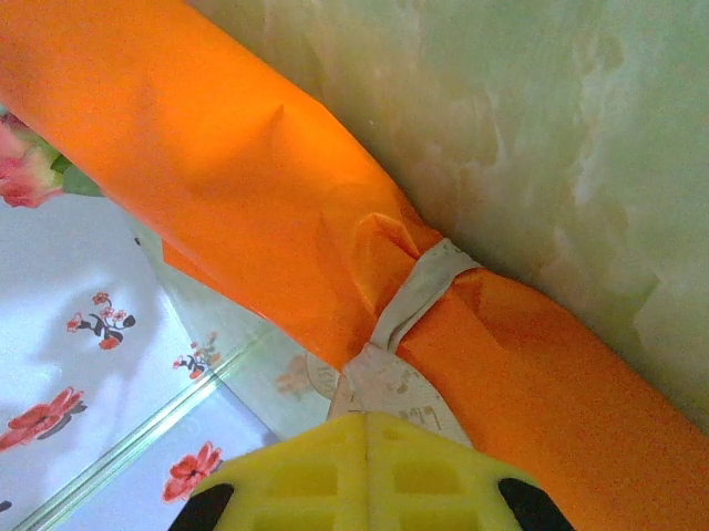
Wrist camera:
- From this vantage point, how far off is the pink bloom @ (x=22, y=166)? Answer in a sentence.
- The pink bloom @ (x=22, y=166) sits about 28.4cm away.
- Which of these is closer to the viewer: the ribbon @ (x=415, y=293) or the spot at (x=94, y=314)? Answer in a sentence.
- I'd say the ribbon @ (x=415, y=293).
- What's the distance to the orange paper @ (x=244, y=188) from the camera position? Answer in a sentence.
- It's about 13.4cm away.
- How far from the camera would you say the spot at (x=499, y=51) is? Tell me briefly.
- 10.5cm, roughly.
